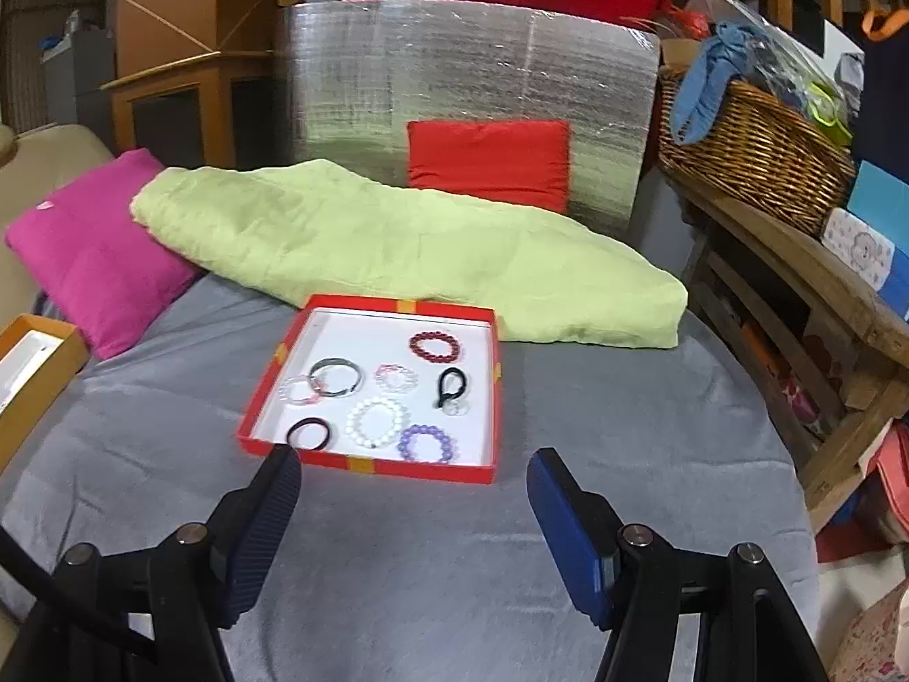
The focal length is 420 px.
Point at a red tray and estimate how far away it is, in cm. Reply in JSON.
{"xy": [377, 464], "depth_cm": 38.9}
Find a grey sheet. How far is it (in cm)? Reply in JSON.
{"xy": [404, 575], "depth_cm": 31.3}
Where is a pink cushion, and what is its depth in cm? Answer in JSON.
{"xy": [92, 257], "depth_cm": 52.8}
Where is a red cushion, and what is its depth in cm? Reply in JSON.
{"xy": [489, 158], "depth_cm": 93.7}
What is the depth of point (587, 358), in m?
0.558
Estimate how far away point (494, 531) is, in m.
0.348
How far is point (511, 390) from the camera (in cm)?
50.2
